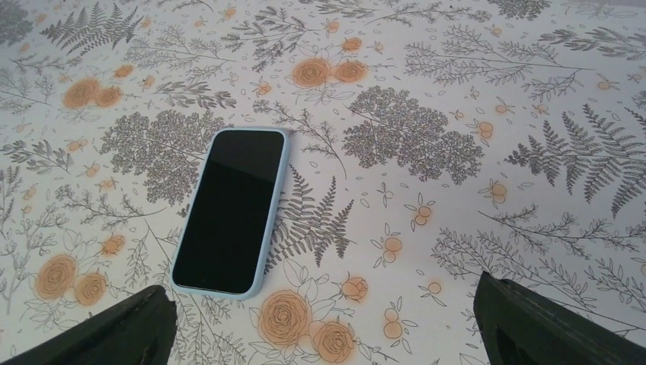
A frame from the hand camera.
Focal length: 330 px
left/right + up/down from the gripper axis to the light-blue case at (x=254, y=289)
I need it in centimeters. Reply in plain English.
The sideways and vertical offset from the gripper's axis to the light-blue case at (x=254, y=289) is 5.7 cm left and 10.4 cm down.
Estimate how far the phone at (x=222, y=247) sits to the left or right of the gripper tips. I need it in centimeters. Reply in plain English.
The left/right displacement of the phone at (x=222, y=247) relative to the tool tip is 8.7 cm left.
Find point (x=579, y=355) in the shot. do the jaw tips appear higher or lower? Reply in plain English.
The jaw tips are higher in the shot.
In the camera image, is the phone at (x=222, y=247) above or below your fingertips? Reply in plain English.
The phone at (x=222, y=247) appears above the fingertips in the camera image.
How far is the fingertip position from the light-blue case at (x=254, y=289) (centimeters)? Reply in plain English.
The separation between the fingertips and the light-blue case at (x=254, y=289) measures 16.5 cm.
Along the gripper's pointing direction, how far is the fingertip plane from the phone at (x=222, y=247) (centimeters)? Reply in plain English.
The along-axis distance from the fingertips to the phone at (x=222, y=247) works out to 14.1 cm.
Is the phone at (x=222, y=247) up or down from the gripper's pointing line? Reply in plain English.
To aim directly at the phone at (x=222, y=247), the end effector must shift, in its own frame, down.
